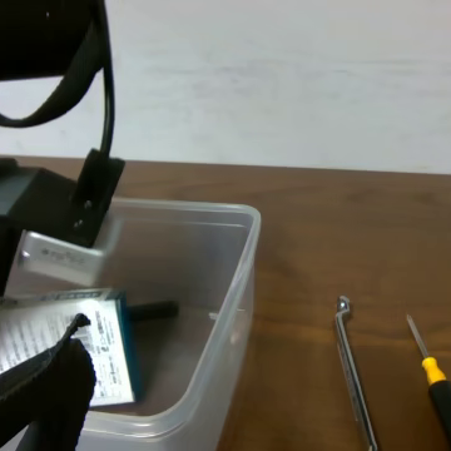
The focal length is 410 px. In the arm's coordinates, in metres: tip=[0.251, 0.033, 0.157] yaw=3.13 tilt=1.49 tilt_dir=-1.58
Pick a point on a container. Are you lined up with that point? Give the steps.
Container: pixel (182, 257)
Spot straight below the gripper: below the picture
Gap right in the picture ≈ -0.089 m
Gap up in the picture ≈ 0.213 m
Picture right, in the arm's axes = (cos(yaw), sin(yaw)) = (cos(3.13), sin(3.13)) = (-1.000, 0.012)
Picture up, in the arm's axes = (-sin(yaw), cos(yaw)) = (-0.012, -1.000)
Move = gap right × picture right + gap up × picture up = -0.089 × (-1.000, 0.012) + 0.213 × (-0.012, -1.000) = (0.086, -0.214) m
Target = tip + move = (0.251, 0.033) + (0.086, -0.214) = (0.337, -0.181) m
Distance to move = √(0.086² + (-0.214)²) = 0.231 m
Lined up (within 0.02 m)? 0.231 ≥ 0.02, so no
